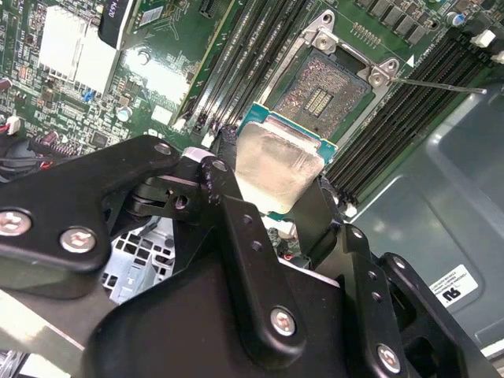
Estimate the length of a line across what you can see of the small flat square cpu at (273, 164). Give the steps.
Actual size ~ 4.0 cm
Endpoints: (236, 144), (310, 184)
Size in pixels = sqrt((310 - 236)**2 + (184 - 144)**2) = 84 px
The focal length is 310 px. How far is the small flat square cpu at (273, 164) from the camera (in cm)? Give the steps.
Distance = focal length * actual size / size in pixels = 310 * 4.0 / 84 = 14.8 cm
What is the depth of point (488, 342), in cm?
14.5
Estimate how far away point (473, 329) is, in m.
0.156
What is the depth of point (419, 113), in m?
0.230
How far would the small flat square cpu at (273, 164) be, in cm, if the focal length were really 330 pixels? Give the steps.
Distance = focal length * actual size / size in pixels = 330 * 4.0 / 84 = 15.7 cm
